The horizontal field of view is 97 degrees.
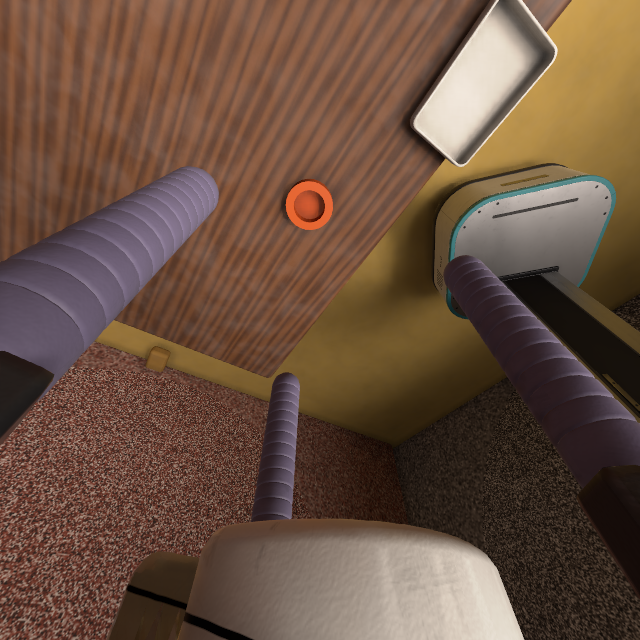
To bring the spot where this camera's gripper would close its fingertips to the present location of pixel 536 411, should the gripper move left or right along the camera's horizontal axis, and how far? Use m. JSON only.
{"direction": "right", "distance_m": 0.057}

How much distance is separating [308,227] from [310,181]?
2.44 inches

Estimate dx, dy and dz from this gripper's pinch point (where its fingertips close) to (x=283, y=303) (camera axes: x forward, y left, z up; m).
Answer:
(0.374, 0.066, 0.016)

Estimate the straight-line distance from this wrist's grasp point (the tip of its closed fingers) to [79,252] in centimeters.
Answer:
10.1

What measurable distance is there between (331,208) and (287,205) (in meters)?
0.062

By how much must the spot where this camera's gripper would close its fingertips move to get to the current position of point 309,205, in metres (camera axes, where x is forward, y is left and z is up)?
(0.266, 0.014, 0.152)

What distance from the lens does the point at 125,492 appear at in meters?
1.205

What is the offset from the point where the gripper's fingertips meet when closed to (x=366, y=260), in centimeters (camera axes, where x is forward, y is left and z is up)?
(113.2, -21.2, 25.6)

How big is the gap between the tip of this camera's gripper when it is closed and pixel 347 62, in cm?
32.2

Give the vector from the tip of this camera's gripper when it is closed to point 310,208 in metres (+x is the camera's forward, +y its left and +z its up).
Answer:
(0.269, 0.013, 0.148)

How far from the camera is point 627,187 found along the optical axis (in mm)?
1086

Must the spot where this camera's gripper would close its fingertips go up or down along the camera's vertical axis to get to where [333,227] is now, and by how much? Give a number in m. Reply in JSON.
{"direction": "up", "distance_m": 0.127}

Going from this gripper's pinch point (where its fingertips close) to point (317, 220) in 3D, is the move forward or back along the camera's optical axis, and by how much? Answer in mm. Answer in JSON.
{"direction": "forward", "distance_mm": 265}

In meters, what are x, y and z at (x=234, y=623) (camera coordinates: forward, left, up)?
(0.030, 0.009, -0.032)

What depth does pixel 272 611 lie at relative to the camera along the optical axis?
0.030m

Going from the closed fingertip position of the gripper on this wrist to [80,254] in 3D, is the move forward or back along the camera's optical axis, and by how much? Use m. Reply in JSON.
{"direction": "back", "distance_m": 0.093}

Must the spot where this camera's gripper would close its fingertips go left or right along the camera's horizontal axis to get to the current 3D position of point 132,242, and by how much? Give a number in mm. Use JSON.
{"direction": "left", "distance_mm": 37}

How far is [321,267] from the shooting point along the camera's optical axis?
0.469 m

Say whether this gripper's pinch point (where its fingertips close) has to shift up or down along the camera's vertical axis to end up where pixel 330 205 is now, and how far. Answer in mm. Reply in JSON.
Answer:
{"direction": "up", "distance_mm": 146}

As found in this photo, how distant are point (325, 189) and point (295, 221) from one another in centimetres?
6.1
